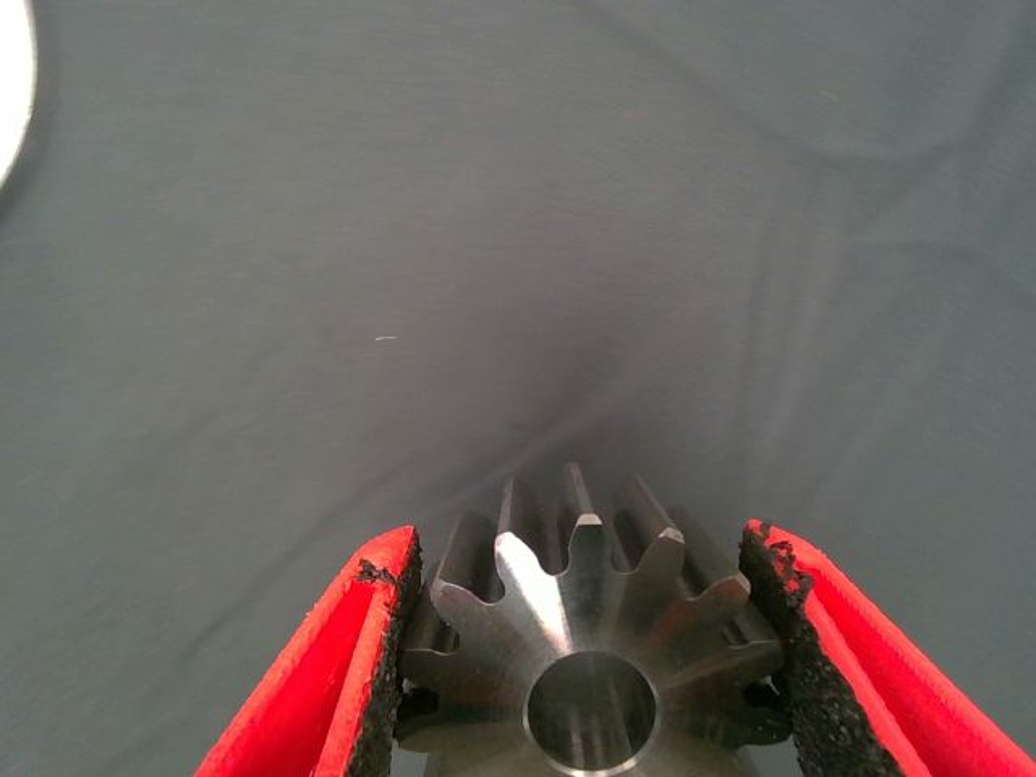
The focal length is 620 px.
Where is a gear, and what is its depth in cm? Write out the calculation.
Pixel: (609, 651)
Opposite edges: (411, 620), (764, 620)
Size in the image = 764 − 411 = 353 px
Physical size ≈ 4.7 cm
Distance from the camera = focal length × physical size / size in the image = 620 × 4.7 / 353 = 8.3 cm
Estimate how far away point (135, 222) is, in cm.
16.5
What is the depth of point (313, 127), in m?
0.17
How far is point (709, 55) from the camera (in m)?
0.18
